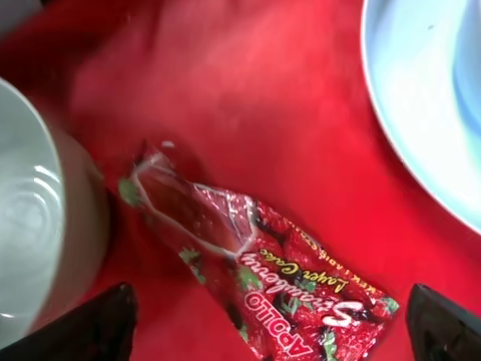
Prompt: What three-part shift, in the hand's frame, reaches the red wrapper at pixel (309,314) (cm)? Return JSON. Use signs: + is right and down and forward.
Response: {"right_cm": 1.6, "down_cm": 3.9, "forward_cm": 3.1}

